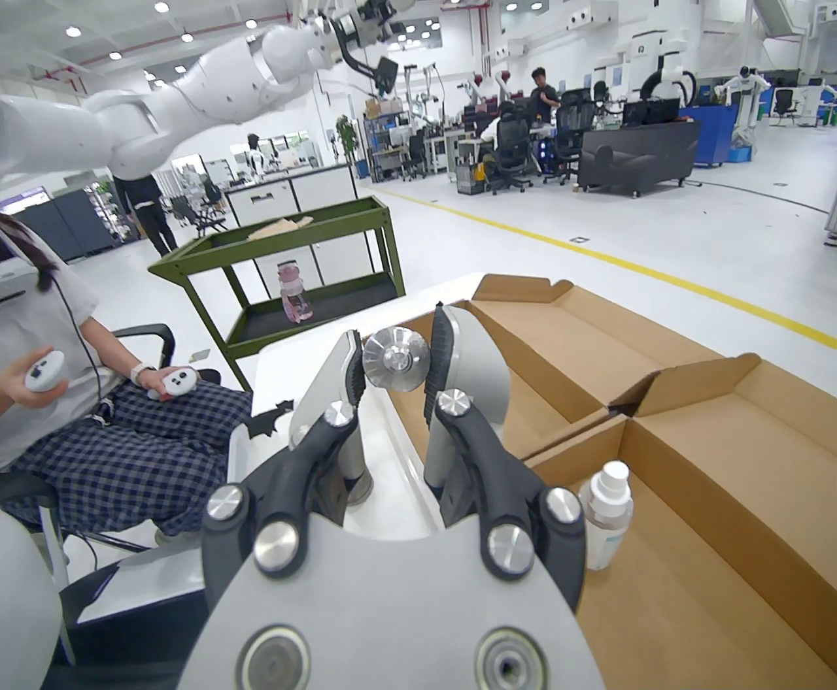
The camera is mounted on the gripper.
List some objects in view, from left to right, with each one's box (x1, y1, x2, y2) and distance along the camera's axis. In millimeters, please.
green metal cart: [148, 197, 405, 391], 1233 mm
pink water bottle: [277, 261, 313, 323], 1198 mm
brown cardboard box: [390, 274, 720, 459], 428 mm
black office chair: [489, 107, 533, 195], 3894 mm
black office chair: [543, 89, 596, 186], 3280 mm
white plastic bottle: [579, 460, 634, 570], 211 mm

